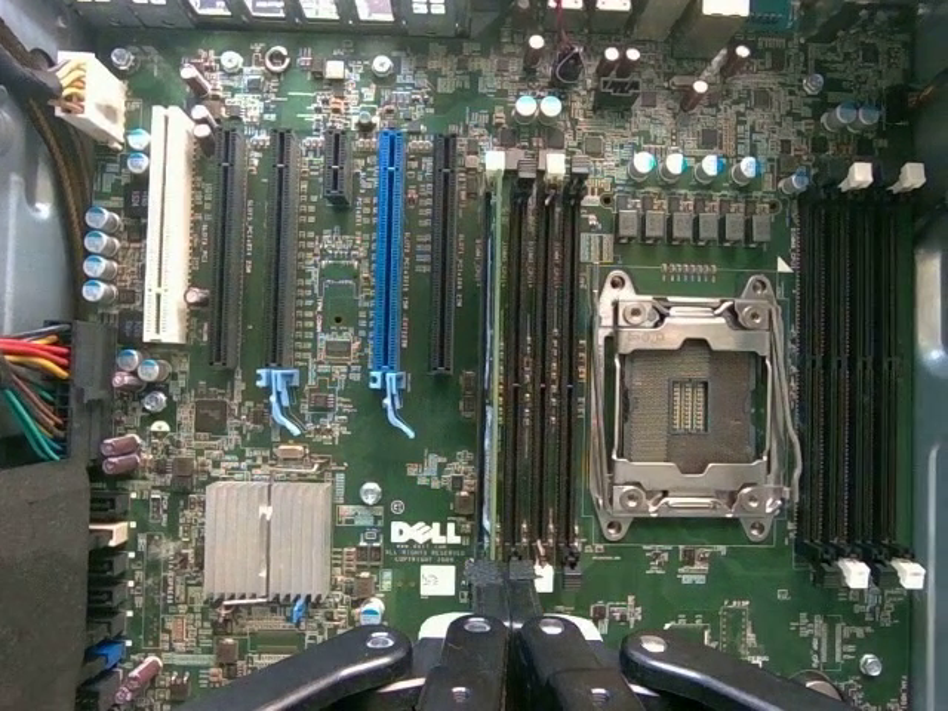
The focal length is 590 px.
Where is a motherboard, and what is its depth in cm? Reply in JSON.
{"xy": [548, 292], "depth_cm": 22.5}
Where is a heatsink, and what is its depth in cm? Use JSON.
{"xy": [268, 532], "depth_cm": 21.4}
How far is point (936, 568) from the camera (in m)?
0.22
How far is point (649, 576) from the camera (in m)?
0.23
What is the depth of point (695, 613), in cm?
22.6
